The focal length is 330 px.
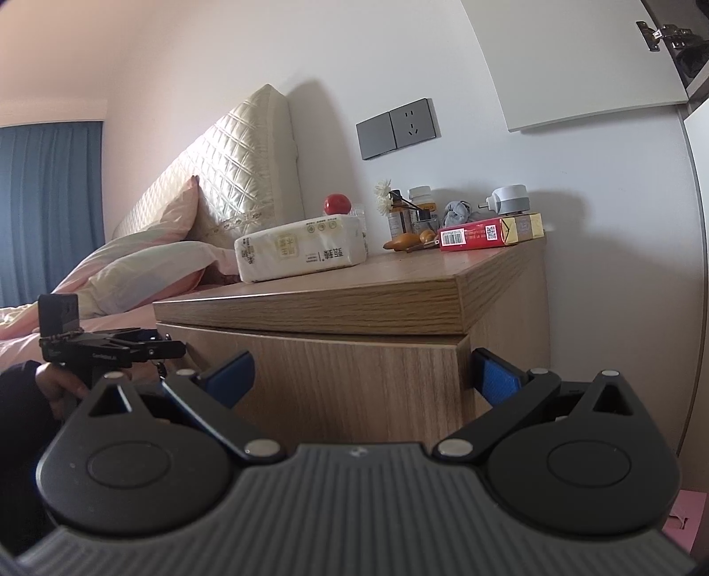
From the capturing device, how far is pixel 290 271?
34.5 centimetres

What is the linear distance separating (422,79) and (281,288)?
55.3 cm

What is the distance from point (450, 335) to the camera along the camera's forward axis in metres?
0.123

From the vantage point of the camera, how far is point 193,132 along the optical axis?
3.480ft

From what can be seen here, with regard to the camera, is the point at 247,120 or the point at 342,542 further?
the point at 247,120

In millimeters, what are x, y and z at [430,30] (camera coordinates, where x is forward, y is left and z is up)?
(516, -142, 482)

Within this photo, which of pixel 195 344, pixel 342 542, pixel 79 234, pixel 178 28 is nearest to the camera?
pixel 342 542

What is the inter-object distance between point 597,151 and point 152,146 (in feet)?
5.792

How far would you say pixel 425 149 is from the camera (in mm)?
582

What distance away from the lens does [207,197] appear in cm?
80.0

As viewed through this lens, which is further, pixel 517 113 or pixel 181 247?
pixel 181 247

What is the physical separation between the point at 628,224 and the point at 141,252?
2.894 ft

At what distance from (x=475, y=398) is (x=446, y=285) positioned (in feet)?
0.157

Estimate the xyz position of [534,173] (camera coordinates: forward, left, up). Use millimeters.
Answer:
(474, -289, 165)

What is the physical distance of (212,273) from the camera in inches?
25.09

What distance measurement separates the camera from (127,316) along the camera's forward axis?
0.455m

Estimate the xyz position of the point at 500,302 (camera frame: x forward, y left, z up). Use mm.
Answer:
(161, -74, -16)

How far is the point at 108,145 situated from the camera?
1.993 meters

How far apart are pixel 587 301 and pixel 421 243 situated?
0.303 meters

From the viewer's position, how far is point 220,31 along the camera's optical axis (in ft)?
2.988

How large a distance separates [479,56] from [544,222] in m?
0.323

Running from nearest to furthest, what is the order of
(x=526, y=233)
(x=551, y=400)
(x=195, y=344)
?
1. (x=551, y=400)
2. (x=526, y=233)
3. (x=195, y=344)

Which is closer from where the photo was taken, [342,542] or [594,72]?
[342,542]
